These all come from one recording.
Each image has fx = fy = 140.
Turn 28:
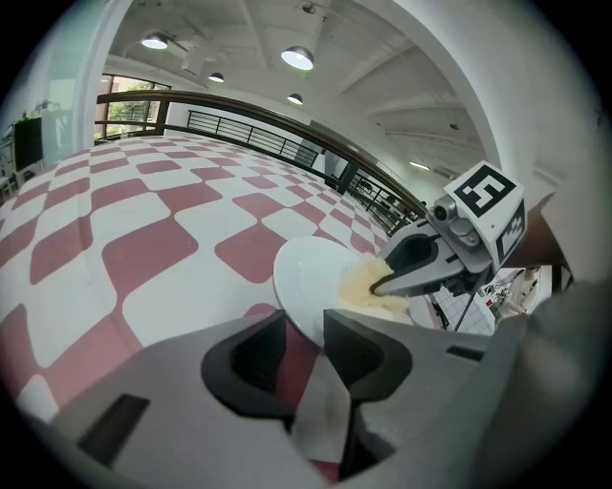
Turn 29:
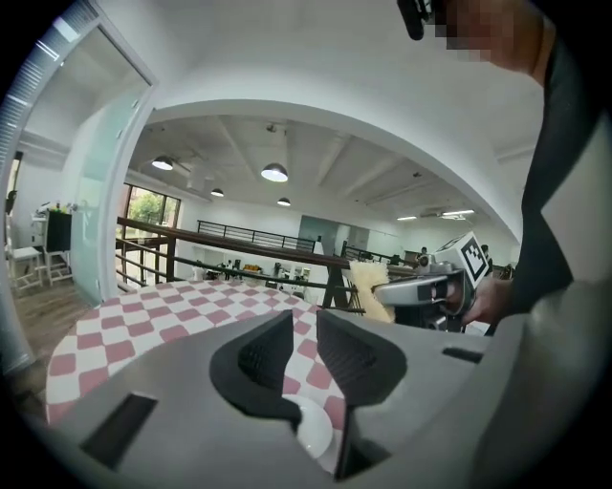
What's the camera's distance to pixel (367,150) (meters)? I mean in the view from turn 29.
About 2.697 m.
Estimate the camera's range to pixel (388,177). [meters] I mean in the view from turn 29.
About 3.400 m.
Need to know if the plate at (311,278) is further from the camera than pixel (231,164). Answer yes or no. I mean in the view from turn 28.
No.
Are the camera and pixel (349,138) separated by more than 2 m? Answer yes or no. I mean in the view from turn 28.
Yes.
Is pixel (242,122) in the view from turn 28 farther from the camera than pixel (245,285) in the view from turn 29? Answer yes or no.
Yes.
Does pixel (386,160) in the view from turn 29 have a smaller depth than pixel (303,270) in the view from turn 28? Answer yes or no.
No.
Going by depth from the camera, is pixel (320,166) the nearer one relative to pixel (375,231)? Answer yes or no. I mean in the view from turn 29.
Yes.
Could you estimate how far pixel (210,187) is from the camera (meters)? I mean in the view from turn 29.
About 4.881 m.
